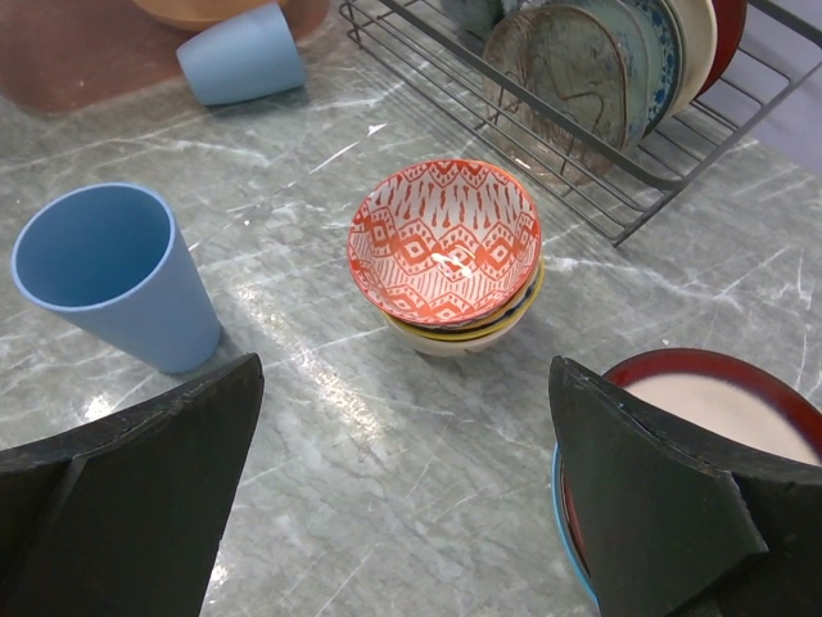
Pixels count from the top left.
* **more remote of the red-patterned bowl near (443, 238) and the red plate near (726, 22):** red plate
* **the light-blue cup near (100, 257) distance to camera (inches):** 13
* **true width of the red-patterned bowl near (443, 238) (inches):** 5
